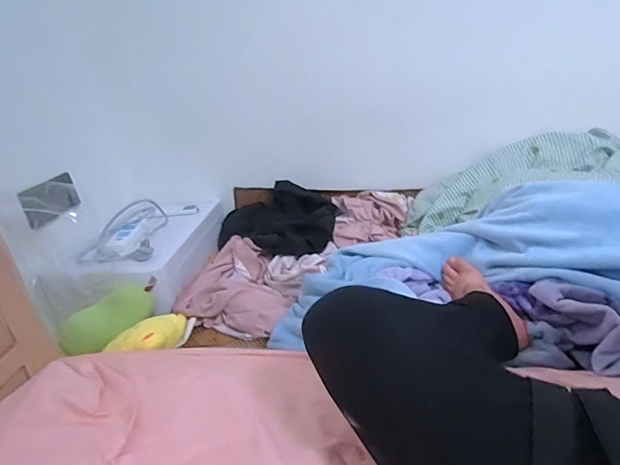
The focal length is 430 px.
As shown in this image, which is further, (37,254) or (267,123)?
(267,123)

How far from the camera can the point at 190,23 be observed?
118.2 cm

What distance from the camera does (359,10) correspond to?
4.168 feet

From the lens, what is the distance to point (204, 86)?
120.8 cm

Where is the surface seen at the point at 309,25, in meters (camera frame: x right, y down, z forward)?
(-0.003, -0.603, 1.254)

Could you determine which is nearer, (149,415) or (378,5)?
(149,415)

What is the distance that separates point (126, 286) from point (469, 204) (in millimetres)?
773

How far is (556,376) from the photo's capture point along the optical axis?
0.58 m

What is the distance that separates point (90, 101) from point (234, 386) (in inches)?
31.91

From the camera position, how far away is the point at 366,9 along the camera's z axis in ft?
4.18

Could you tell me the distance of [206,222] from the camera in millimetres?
1120

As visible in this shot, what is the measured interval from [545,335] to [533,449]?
36.2cm

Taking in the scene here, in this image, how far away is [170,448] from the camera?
47.3 cm

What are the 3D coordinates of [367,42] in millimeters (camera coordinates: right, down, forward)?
(175, -578, 1311)

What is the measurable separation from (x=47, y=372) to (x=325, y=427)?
0.40 meters

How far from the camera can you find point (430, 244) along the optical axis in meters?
0.86

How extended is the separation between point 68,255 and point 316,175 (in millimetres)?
743

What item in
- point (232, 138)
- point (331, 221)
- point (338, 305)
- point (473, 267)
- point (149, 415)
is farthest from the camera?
point (232, 138)

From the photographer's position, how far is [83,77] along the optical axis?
1.02 metres

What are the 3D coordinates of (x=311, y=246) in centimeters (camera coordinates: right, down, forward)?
(0.4, 3.1, 96.6)

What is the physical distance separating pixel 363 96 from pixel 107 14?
73.2cm

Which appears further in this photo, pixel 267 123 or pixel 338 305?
pixel 267 123

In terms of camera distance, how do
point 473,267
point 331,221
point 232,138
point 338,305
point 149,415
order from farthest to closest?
point 232,138 → point 331,221 → point 473,267 → point 149,415 → point 338,305
